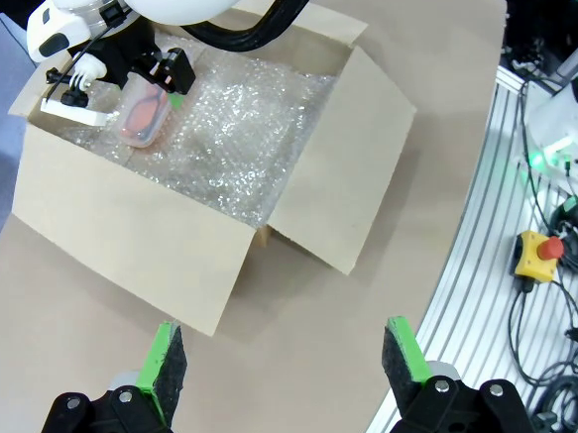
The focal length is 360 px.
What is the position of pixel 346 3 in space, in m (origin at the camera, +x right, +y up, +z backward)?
(0.101, 0.370, -0.544)

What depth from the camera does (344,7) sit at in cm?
54.1

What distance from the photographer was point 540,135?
63.2 centimetres

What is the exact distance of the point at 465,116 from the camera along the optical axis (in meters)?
0.49

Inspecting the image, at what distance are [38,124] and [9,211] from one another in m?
1.38

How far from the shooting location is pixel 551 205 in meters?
0.63

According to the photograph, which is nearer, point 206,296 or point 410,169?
point 206,296

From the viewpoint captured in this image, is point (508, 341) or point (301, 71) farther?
point (508, 341)

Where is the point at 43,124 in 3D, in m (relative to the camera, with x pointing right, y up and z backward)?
(-0.340, 0.132, -0.407)

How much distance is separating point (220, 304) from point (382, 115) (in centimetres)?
28.4

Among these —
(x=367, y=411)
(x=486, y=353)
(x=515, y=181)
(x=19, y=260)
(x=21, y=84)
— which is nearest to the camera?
(x=367, y=411)

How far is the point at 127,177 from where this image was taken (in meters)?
0.35

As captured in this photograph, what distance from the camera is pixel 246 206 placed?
435 millimetres

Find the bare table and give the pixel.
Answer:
(289, 284)

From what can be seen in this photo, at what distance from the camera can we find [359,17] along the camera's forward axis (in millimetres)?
536

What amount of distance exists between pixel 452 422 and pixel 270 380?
1.129 feet

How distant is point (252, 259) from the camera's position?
0.43 metres

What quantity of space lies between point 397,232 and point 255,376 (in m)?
0.25
